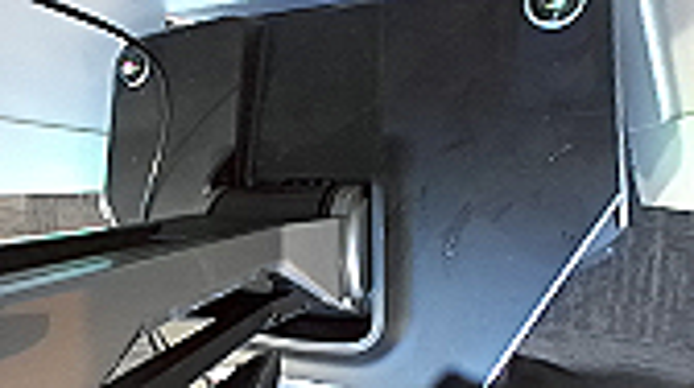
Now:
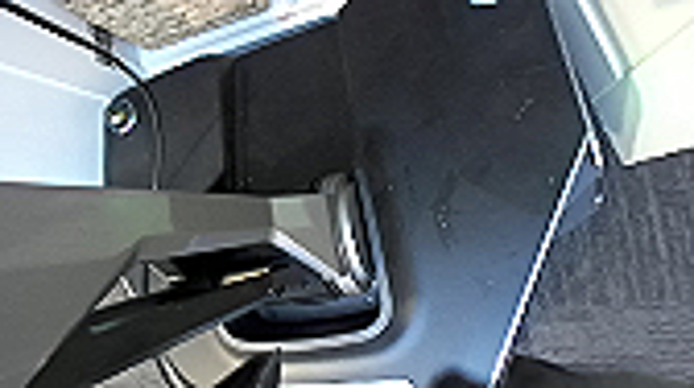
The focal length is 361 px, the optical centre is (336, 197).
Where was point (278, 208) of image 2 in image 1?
[289, 238]
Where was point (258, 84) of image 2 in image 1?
[283, 57]
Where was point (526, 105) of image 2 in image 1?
[563, 149]
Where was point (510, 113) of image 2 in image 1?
[544, 154]
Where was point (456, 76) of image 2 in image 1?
[497, 101]
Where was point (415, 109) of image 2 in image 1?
[445, 128]
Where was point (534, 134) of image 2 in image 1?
[564, 182]
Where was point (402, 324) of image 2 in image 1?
[391, 340]
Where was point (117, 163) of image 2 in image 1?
[125, 115]
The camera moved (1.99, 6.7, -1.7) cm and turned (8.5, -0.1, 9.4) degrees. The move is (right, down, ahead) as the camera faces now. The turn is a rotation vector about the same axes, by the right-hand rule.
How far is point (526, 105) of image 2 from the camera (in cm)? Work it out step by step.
In image 1: (563, 149)
Lens distortion: small
With the camera's turn undone = (563, 149) rotated by (-8.5, 0.1, -9.4) degrees = (554, 167)
Disparity in y = 167 - 105 = 62 px
Pixels from centre = 167 - 197 = -30 px
Depth = (focal length * move down - pixels from centre * move ahead) / disparity = (361 * 6.7 - (-30) * (-1.7)) / 62 = (2418.7 - 51) / 62 = 2367.7 / 62 = 38.2 cm
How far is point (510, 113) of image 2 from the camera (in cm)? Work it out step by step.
In image 1: (544, 154)
Lens distortion: small
With the camera's turn undone = (544, 154) rotated by (-8.5, 0.1, -9.4) degrees = (537, 175)
Disparity in y = 175 - 113 = 62 px
Pixels from centre = 175 - 197 = -22 px
Depth = (focal length * move down - pixels from centre * move ahead) / disparity = (361 * 6.7 - (-22) * (-1.7)) / 62 = (2418.7 - 37.4) / 62 = 2381.3 / 62 = 38.4 cm
